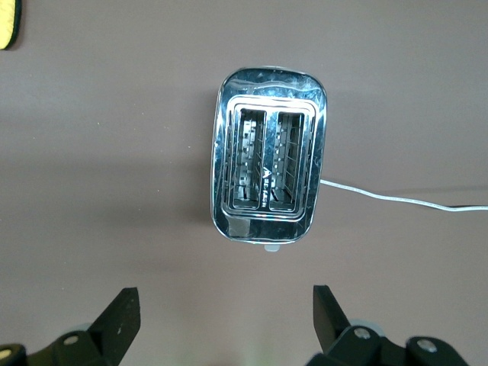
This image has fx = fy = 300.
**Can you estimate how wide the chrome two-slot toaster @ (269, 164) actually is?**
155 mm

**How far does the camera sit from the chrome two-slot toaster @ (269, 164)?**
416 mm

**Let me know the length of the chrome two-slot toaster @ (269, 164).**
247 mm

